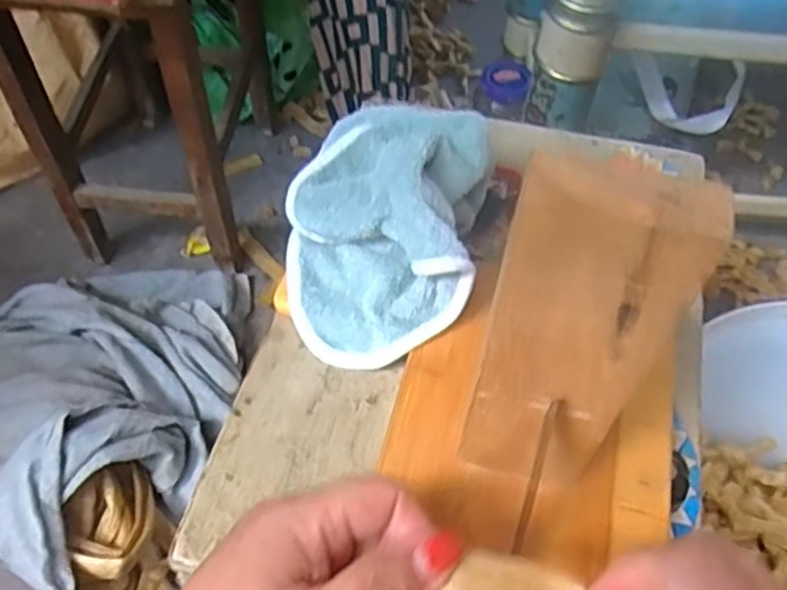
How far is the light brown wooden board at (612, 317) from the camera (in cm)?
27.8
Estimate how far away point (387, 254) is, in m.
0.381
